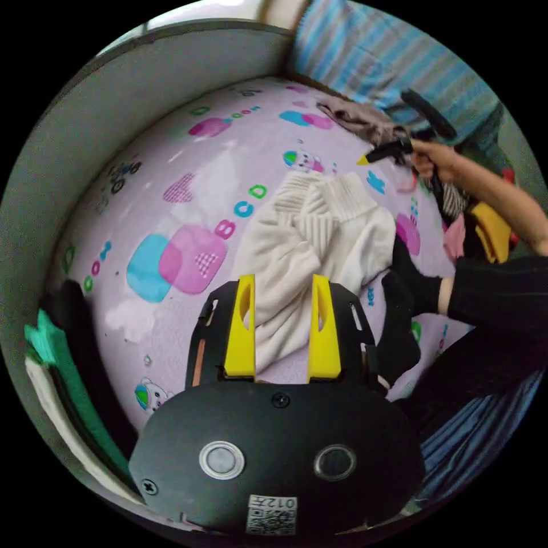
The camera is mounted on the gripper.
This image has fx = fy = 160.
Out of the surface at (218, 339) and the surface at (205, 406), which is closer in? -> The surface at (205, 406).
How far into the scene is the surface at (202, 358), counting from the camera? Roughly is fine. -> Approx. 6 cm.
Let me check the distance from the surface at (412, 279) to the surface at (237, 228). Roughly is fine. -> Approx. 36 cm.
